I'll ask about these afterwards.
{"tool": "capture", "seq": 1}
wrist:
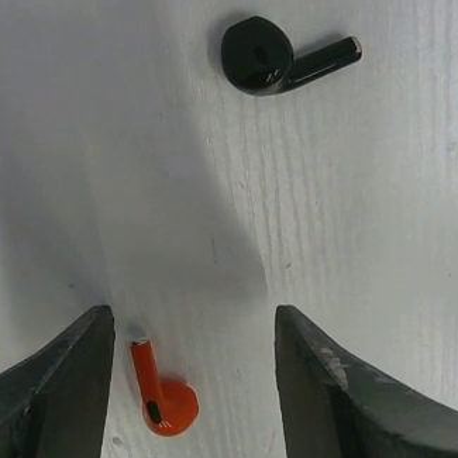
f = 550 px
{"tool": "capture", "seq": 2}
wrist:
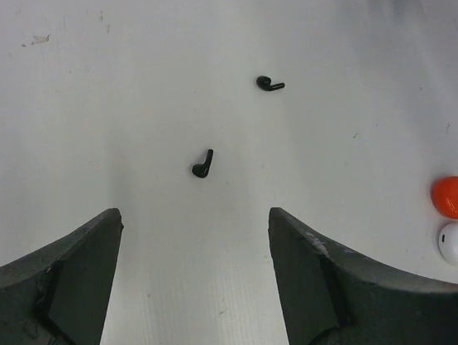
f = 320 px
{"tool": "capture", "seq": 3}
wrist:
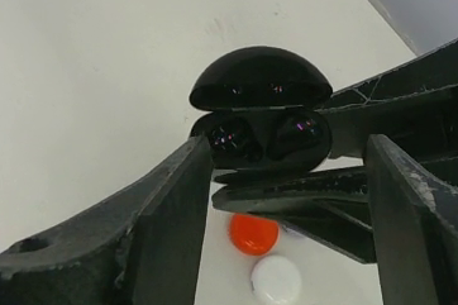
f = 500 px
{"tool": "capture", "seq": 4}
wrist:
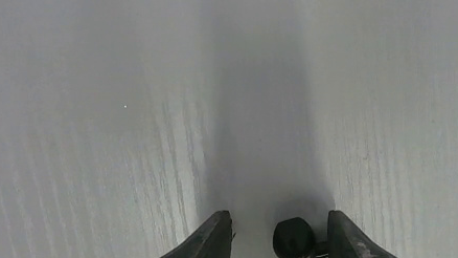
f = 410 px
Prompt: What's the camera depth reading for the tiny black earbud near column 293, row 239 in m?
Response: ~0.143 m

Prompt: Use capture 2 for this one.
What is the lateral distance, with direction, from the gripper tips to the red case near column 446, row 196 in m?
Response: 0.281 m right

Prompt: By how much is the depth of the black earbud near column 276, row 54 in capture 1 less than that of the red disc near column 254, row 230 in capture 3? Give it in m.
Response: 0.355 m

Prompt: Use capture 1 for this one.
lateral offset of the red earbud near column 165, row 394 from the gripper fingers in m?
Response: 0.008 m left

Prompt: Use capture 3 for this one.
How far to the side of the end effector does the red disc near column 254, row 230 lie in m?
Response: 0.035 m left

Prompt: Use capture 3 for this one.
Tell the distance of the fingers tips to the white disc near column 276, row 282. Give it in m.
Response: ~0.352 m

